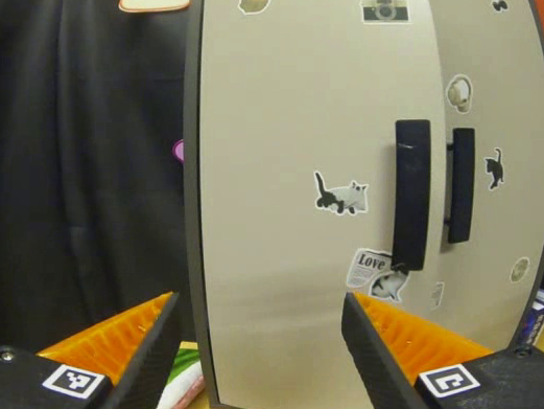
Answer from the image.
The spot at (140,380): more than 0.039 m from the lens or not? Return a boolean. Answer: true
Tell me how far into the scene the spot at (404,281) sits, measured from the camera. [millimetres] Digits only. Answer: 303
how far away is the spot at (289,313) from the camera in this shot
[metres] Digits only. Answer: 0.351
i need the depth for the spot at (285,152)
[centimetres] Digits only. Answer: 31.5
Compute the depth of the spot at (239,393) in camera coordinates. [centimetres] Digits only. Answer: 40.6
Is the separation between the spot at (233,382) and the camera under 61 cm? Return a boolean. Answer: true
